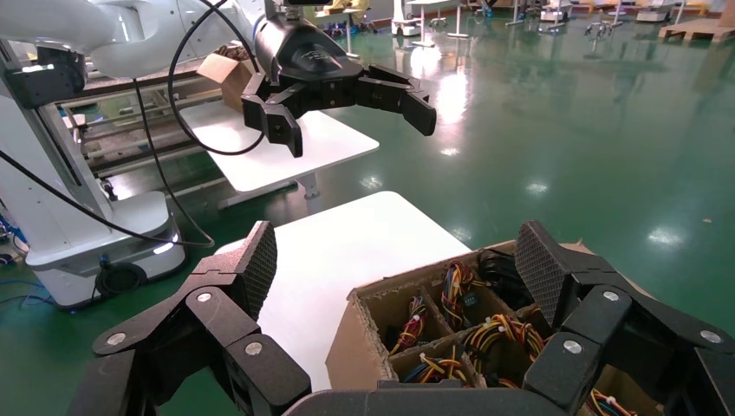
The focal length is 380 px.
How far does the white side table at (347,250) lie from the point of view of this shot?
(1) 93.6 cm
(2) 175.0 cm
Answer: 1
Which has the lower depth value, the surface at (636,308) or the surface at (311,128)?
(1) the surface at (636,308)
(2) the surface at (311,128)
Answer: 1
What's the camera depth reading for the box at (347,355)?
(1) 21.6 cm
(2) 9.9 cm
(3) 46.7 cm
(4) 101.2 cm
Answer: 3
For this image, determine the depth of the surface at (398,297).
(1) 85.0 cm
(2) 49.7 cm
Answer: 2
